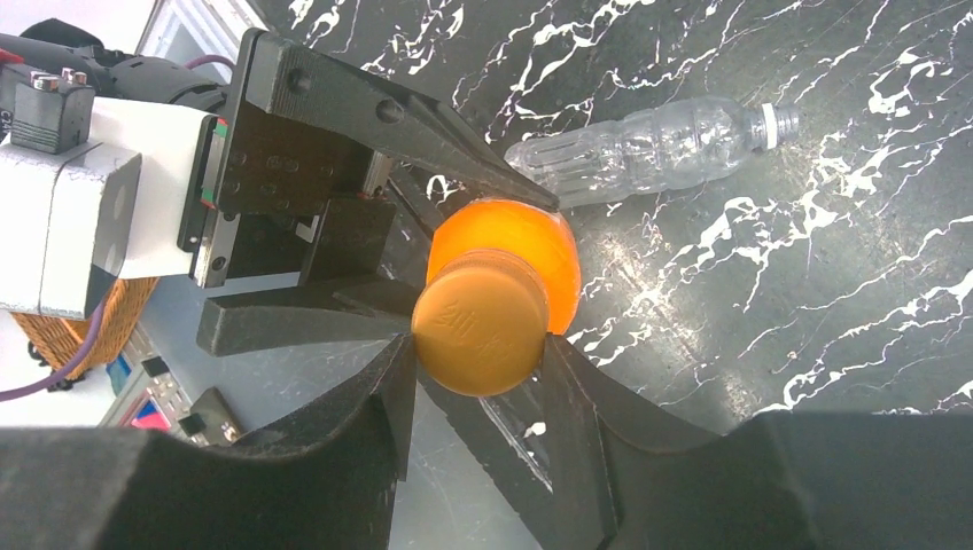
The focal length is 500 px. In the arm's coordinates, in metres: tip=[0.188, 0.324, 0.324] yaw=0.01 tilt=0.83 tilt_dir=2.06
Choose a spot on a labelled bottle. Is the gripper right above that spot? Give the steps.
Labelled bottle: at (677, 146)
Spot straight below the gripper: (480, 343)
Offset right in the image ≈ 0.030 m
Offset up in the image ≈ 0.081 m
Image right, in the arm's axes = (cos(yaw), sin(yaw)) = (cos(0.01), sin(0.01)) = (1.000, 0.010)
Image up, in the arm's axes = (-sin(yaw), cos(yaw)) = (-0.010, 1.000)
Move = offset right × image right + offset up × image up = 0.030 × (1.000, 0.010) + 0.081 × (-0.010, 1.000) = (0.029, 0.081) m
New position = tip + move = (0.188, 0.324) + (0.029, 0.081) = (0.217, 0.405) m
Distance to move = √(0.029² + 0.081²) = 0.086 m
Lined up (within 0.02 m)? 0.086 ≥ 0.02, so no
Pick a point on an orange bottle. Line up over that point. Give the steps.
Orange bottle: at (501, 295)
Spot straight below the gripper: (480, 343)
Offset right in the image ≈ 0.009 m
Offset up in the image ≈ 0.017 m
Image right, in the arm's axes = (cos(yaw), sin(yaw)) = (cos(0.01), sin(0.01)) = (1.000, 0.010)
Image up, in the arm's axes = (-sin(yaw), cos(yaw)) = (-0.010, 1.000)
Move = offset right × image right + offset up × image up = 0.009 × (1.000, 0.010) + 0.017 × (-0.010, 1.000) = (0.009, 0.017) m
New position = tip + move = (0.188, 0.324) + (0.009, 0.017) = (0.197, 0.341) m
Distance to move = √(0.009² + 0.017²) = 0.019 m
Lined up already (within 0.02 m)? 0.019 < 0.02, so yes
